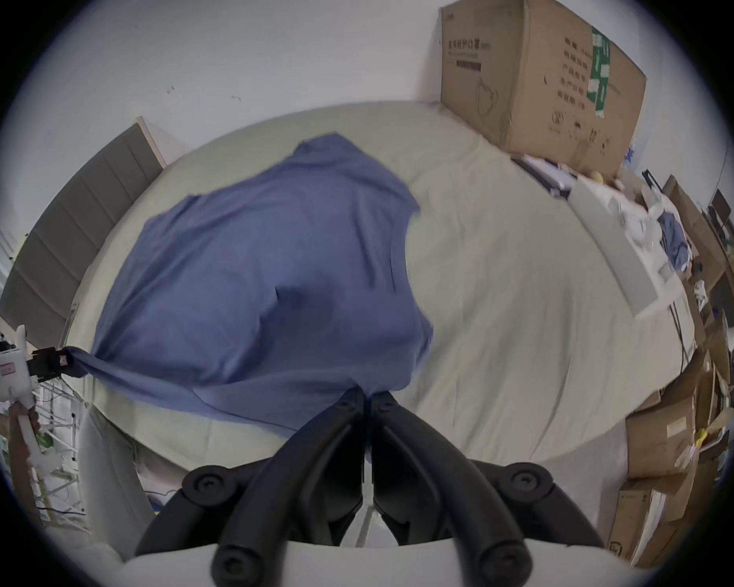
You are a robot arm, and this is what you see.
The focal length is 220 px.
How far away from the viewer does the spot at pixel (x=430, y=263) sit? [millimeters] 250 mm.
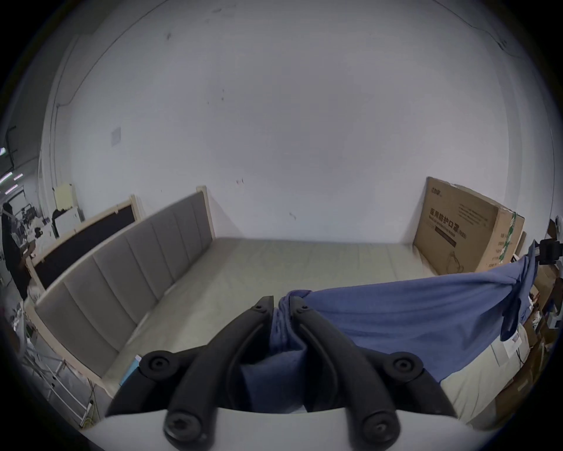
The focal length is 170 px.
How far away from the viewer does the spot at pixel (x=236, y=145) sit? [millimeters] 918 mm.
